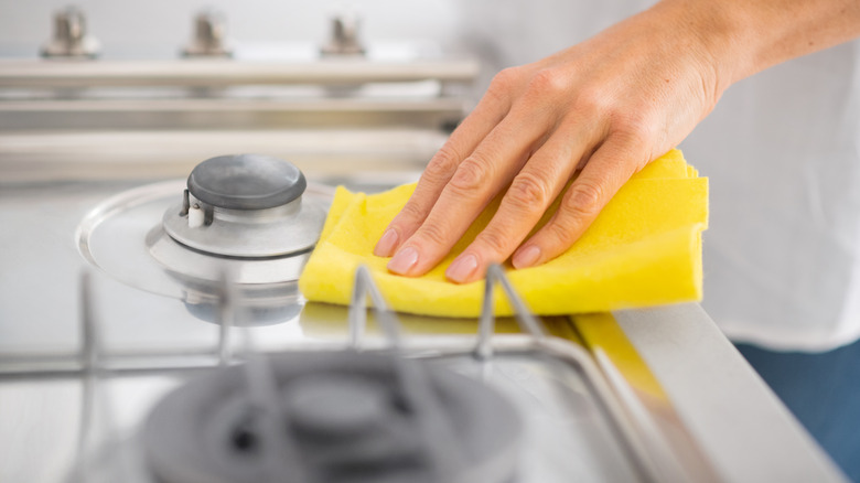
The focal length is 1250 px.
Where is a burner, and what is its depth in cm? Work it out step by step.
Location: (213, 236)
Edges: (78, 243), (321, 229)
Size in pixels = √((321 - 78)² + (243 - 229)²) = 243 px
Actual size ≈ 11.7 cm
Depth = focal length × actual size / size in pixels = 1250 × 11.7 / 243 = 60.2 cm
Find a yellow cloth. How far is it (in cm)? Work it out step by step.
Location: (560, 286)
Edges: (305, 269), (699, 239)
Size in pixels = √((699 - 305)² + (269 - 239)²) = 395 px
Actual size ≈ 17.6 cm
Depth = focal length × actual size / size in pixels = 1250 × 17.6 / 395 = 55.7 cm
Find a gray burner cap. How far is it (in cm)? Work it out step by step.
Location: (246, 182)
Edges: (189, 181), (305, 182)
Size in pixels = √((305 - 189)² + (182 - 181)²) = 116 px
Actual size ≈ 5.7 cm
Depth = focal length × actual size / size in pixels = 1250 × 5.7 / 116 = 61.4 cm
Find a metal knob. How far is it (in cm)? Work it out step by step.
Location: (71, 36)
Edges: (66, 7), (74, 56)
Size in pixels = √((74 - 66)² + (56 - 7)²) = 50 px
Actual size ≈ 3.2 cm
Depth = focal length × actual size / size in pixels = 1250 × 3.2 / 50 = 80.0 cm
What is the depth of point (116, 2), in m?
0.976
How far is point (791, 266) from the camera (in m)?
0.837
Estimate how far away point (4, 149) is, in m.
0.760
